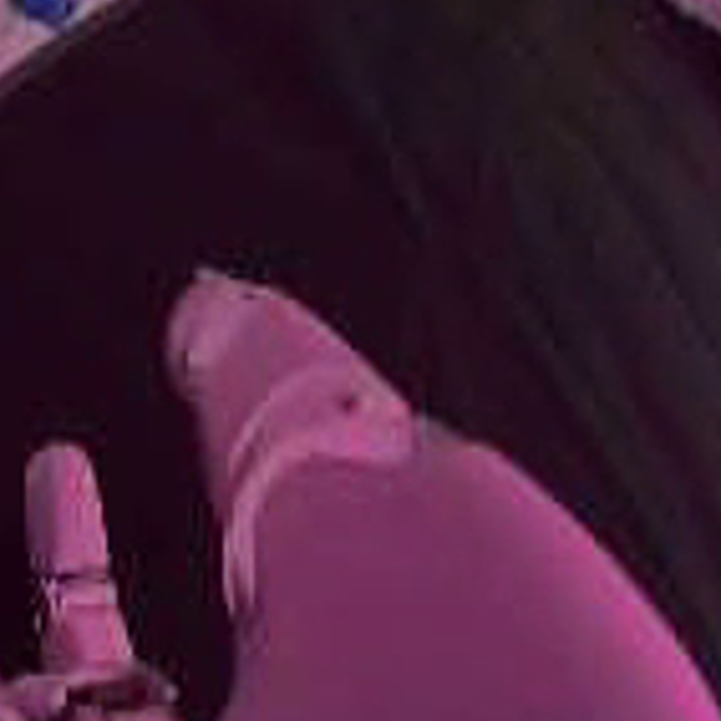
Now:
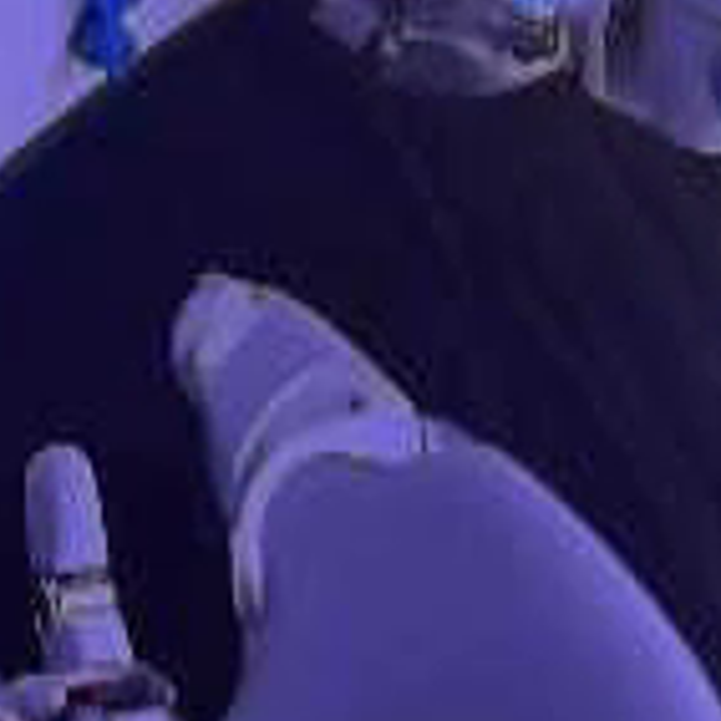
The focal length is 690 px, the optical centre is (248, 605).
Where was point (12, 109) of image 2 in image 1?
out of view
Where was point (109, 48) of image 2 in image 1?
[53, 3]
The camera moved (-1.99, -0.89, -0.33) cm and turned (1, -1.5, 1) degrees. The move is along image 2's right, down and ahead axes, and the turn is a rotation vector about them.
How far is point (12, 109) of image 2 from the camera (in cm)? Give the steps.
Match in image 1: out of view, so can't triangulate
Depth ≈ 22.8 cm
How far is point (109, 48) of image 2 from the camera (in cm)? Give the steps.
Match in image 1: (53, 3)
Lens distortion: too large to triangulate
Depth ≈ 22.8 cm
